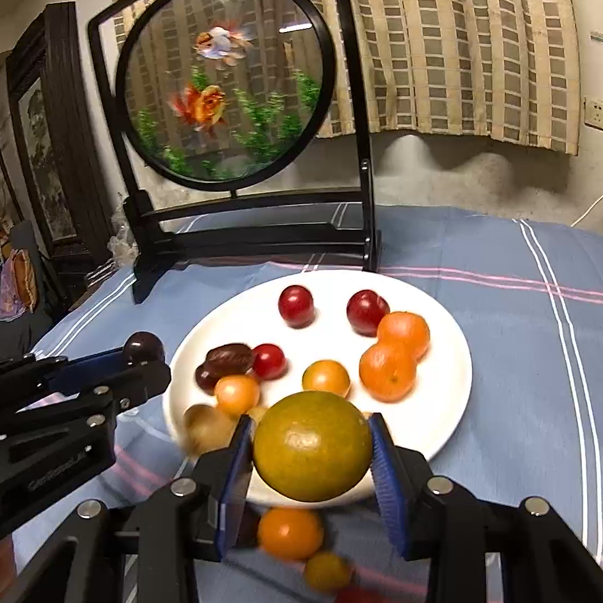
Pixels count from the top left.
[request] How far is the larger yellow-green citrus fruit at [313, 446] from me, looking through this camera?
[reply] about 3.8 inches
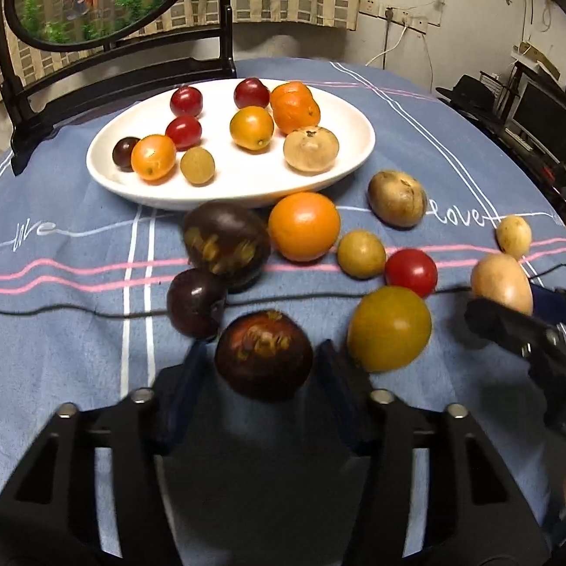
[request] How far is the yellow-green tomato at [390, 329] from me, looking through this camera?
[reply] about 3.9 inches
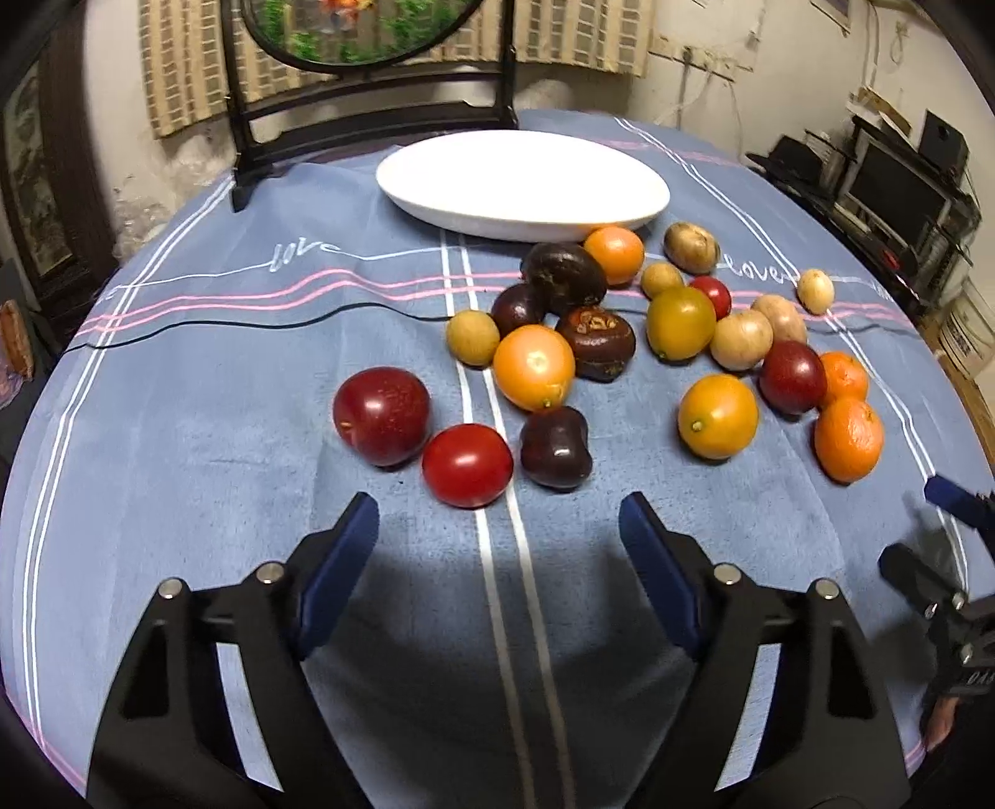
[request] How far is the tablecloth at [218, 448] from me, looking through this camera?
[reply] about 5.7 inches
